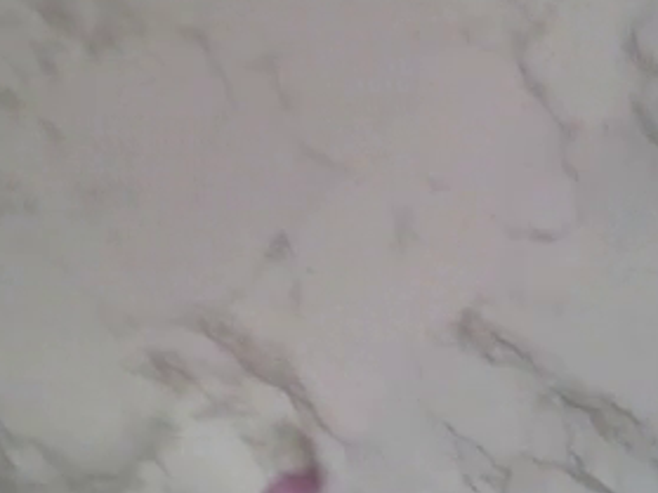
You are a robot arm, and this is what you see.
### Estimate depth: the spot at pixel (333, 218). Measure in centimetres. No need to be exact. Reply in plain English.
From the lens, the spot at pixel (333, 218) is about 34 centimetres away.

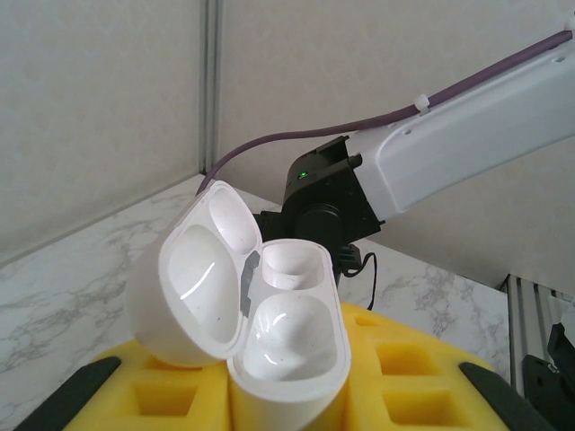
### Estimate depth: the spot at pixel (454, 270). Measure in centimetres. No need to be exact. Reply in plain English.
From the lens, the spot at pixel (454, 270) is about 73 centimetres away.

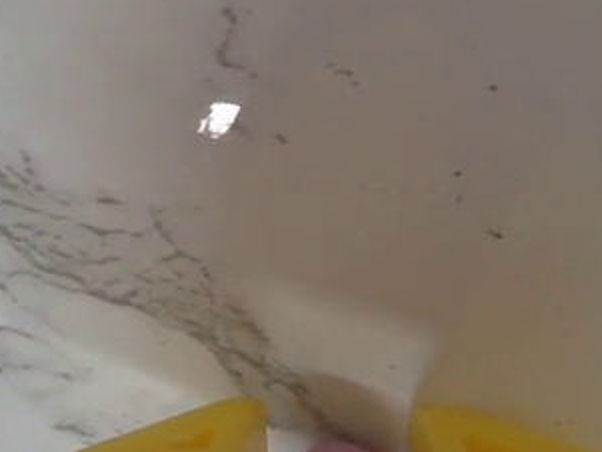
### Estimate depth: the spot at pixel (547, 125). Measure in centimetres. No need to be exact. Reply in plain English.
From the lens, the spot at pixel (547, 125) is about 7 centimetres away.

